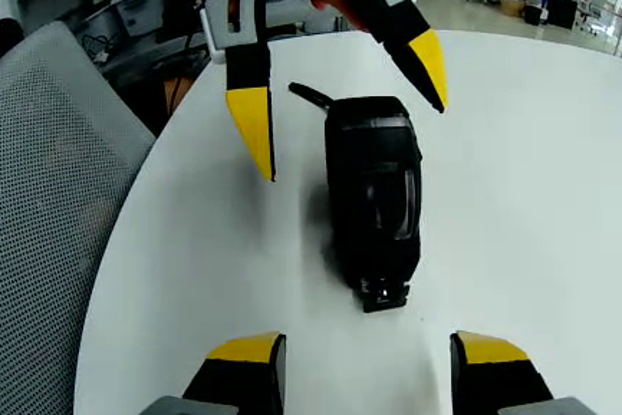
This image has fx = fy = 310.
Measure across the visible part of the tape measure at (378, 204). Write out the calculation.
Physical size ≈ 10.4 cm
Edge pixels: (349, 98), (405, 296)
Size in the image = √((405 − 349)² + (296 − 98)²) = 206 px
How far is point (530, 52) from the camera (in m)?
0.441
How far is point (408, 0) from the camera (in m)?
0.128
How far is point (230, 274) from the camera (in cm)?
17.4
